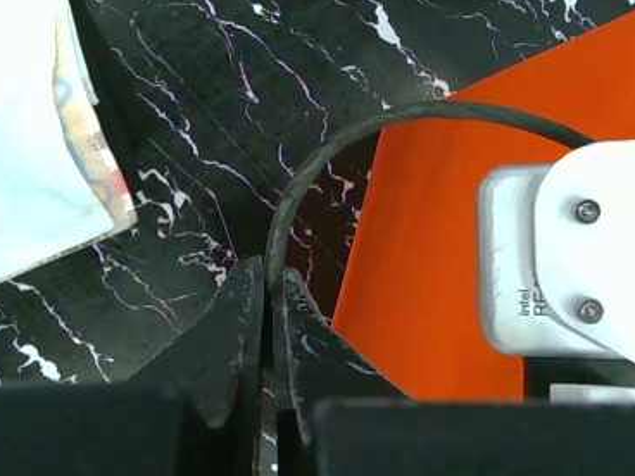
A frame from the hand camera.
Query: Depth reading at the surface at (221, 285)?
[A] 39 mm
[B] 70 mm
[C] 126 mm
[D] 22 mm
Result: C
Query: how far between the surface at (556, 395) and the surface at (221, 285)
[A] 73 mm
[B] 160 mm
Result: A
Query: If you stretched a string from the surface at (166, 281) straight to the surface at (328, 371), how long would it be?
[A] 193 mm
[B] 580 mm
[C] 335 mm
Result: C
Query: How far off is the surface at (188, 131) from whoever took this picture?
[A] 414 mm
[B] 588 mm
[C] 834 mm
Result: A
Query: Give me the range from the camera to the surface at (6, 42).
[A] 344 mm
[B] 146 mm
[C] 528 mm
[D] 224 mm
Result: A
Query: What's the camera's distance to the surface at (166, 281)?
[A] 778 mm
[B] 1472 mm
[C] 218 mm
[D] 412 mm
Result: D
